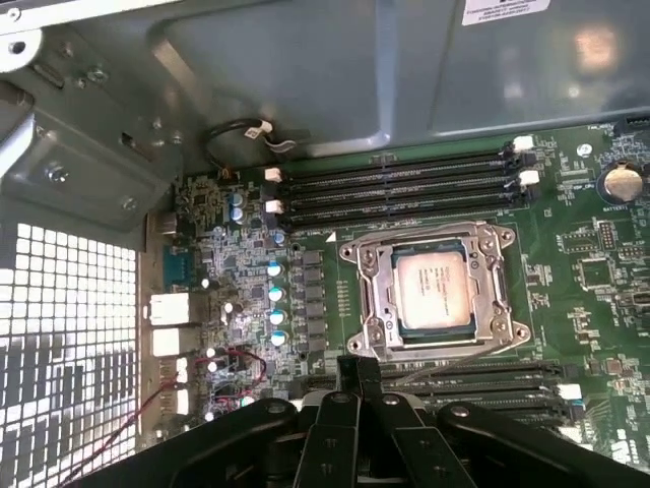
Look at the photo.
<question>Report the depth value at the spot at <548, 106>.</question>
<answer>Roughly 21.7 cm.</answer>
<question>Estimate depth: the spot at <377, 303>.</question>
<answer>The spot at <377, 303> sits about 23.4 cm away.</answer>
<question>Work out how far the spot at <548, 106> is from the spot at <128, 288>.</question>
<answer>Estimated: 25.0 cm.</answer>
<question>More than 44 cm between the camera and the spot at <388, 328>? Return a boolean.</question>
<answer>false</answer>
